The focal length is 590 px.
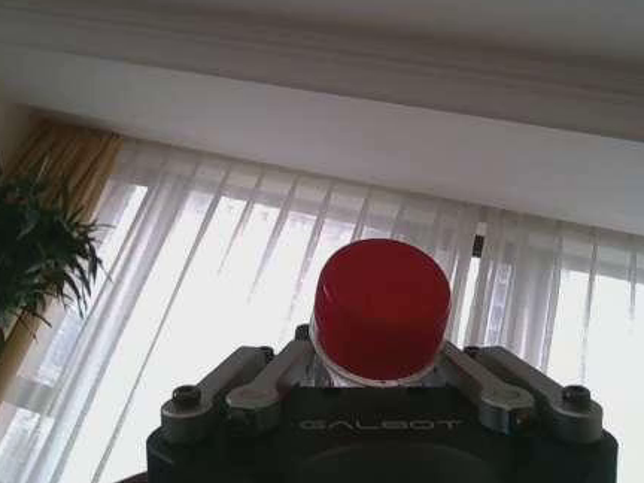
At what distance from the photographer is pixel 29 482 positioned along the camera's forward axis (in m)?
2.605

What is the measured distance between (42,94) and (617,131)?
2604 millimetres

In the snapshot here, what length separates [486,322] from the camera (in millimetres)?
2621

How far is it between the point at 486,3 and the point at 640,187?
898mm

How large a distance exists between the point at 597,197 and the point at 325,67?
3.864 feet

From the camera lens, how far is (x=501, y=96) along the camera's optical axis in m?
1.984

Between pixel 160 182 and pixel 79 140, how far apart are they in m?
0.492

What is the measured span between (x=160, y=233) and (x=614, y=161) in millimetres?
2129

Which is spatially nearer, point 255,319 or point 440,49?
point 440,49

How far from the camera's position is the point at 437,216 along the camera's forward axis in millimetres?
2845

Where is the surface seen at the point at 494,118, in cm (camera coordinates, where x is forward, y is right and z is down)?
(196.9, 59.1, -42.3)

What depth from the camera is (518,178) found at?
7.572 feet

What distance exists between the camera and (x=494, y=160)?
223.0 cm

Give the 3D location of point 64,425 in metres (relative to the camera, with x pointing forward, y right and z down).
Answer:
(2.680, -1.152, 0.823)

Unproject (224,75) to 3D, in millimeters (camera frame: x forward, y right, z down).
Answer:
(2223, -376, -644)

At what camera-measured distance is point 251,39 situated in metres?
2.229

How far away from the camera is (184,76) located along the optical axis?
2.312 meters

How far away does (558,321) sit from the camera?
2581 millimetres

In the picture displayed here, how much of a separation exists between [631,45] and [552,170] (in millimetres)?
523
